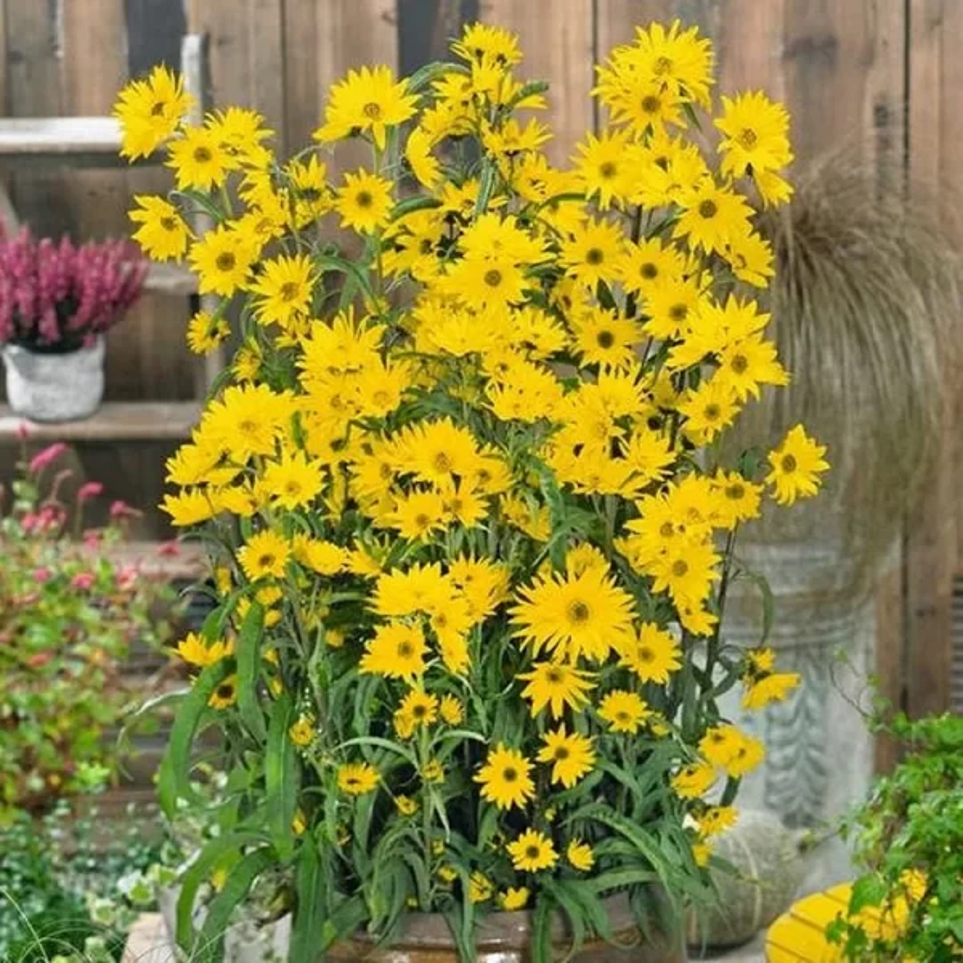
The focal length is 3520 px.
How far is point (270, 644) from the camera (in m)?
3.280
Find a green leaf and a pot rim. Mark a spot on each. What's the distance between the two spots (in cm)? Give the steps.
Green leaf: pixel (281, 776), depth ≈ 325.4 cm
Pot rim: pixel (499, 928), depth ≈ 328.0 cm
Gap across the image ≈ 24.8 cm
Depth gap = 328.0 − 325.4 = 2.6 cm
Total distance = √(gap across the image² + depth gap²) = √(24.8² + 2.6²) = 24.9 cm
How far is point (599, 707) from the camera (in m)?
3.284
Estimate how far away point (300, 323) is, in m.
3.303
